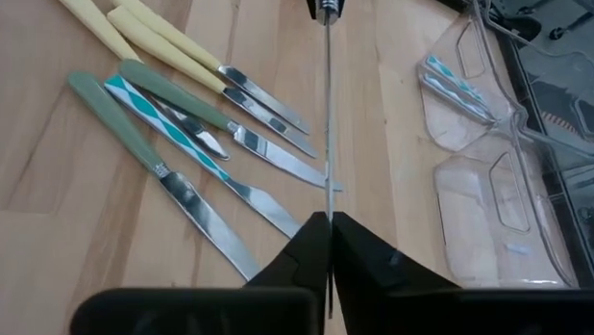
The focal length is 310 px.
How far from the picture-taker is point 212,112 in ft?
0.880

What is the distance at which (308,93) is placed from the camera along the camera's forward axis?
1.098 ft

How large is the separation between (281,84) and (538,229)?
261 mm

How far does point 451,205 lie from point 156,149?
0.317 meters

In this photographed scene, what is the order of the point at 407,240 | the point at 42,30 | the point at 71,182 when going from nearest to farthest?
1. the point at 71,182
2. the point at 42,30
3. the point at 407,240

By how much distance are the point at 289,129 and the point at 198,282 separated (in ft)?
0.520

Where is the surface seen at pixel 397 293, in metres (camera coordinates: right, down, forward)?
(0.018, 0.022, 0.055)

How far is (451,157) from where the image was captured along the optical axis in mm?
393

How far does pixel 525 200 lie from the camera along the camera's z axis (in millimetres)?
259

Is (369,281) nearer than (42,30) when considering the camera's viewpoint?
Yes

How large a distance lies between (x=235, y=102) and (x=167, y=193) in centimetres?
10.3

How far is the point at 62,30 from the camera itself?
0.251 meters

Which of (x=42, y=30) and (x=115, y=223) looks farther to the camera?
(x=42, y=30)

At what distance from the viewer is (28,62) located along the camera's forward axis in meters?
0.231

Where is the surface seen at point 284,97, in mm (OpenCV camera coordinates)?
(-13, -71, 319)

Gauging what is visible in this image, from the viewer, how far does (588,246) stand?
16.30 inches

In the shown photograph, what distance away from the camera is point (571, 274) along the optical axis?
40.6 centimetres
